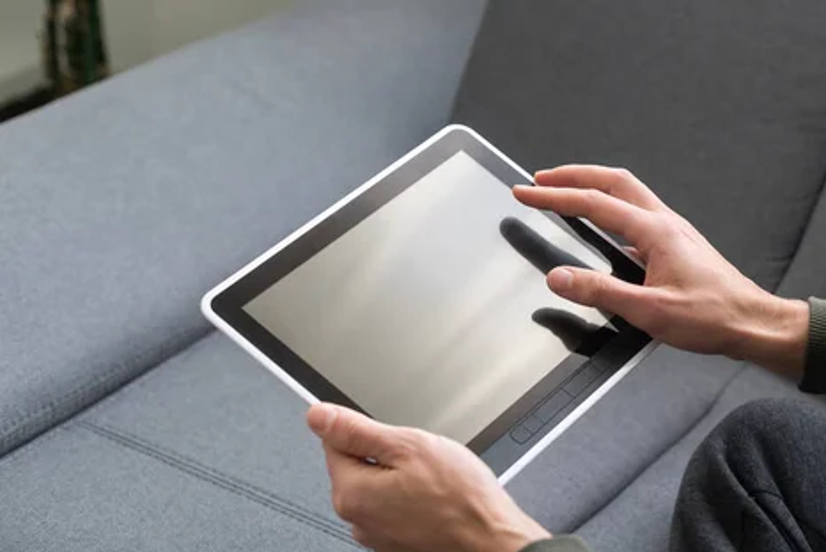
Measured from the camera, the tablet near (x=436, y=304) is 45.9 inches away.
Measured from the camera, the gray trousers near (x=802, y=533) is 45.6 inches away.
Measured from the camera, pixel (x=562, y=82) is 58.2 inches away.
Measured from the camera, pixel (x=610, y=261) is 46.2 inches away.
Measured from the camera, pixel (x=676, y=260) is 45.2 inches away.
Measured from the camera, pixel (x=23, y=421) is 51.3 inches away.
